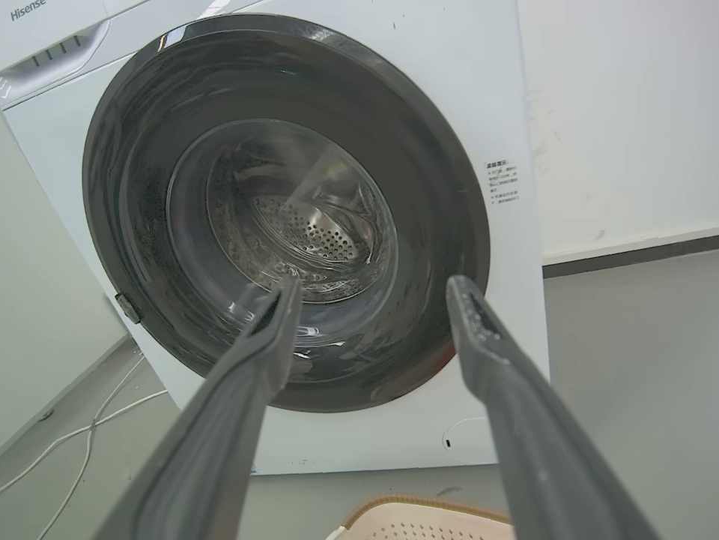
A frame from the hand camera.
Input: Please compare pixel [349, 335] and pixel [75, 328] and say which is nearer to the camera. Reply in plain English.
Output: In the depth comparison of pixel [349, 335] and pixel [75, 328], the closer one is pixel [349, 335].
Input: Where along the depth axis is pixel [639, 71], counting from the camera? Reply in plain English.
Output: The image puts pixel [639, 71] at a depth of 30.7 inches.
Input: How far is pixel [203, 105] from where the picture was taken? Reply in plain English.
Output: Looking through the camera, pixel [203, 105] is about 15.1 inches away.
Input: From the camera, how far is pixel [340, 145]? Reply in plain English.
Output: Relative to the camera, pixel [340, 145] sits at a depth of 15.1 inches.
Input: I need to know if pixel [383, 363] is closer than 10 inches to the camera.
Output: no
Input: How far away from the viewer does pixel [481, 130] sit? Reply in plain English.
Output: In camera coordinates, pixel [481, 130] has a depth of 14.7 inches.
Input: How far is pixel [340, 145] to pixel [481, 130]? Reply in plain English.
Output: The straight-line distance between pixel [340, 145] and pixel [481, 130] is 5.7 inches.
